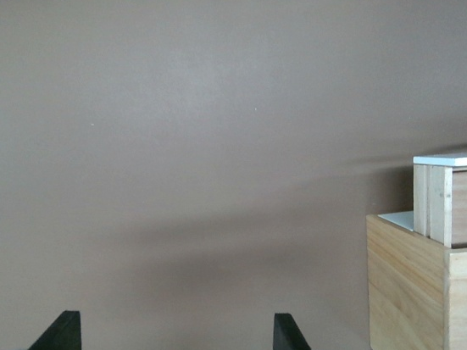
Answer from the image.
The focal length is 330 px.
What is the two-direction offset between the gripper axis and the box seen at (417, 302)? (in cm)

right: 31.3; down: 11.1

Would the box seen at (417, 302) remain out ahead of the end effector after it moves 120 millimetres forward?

Yes

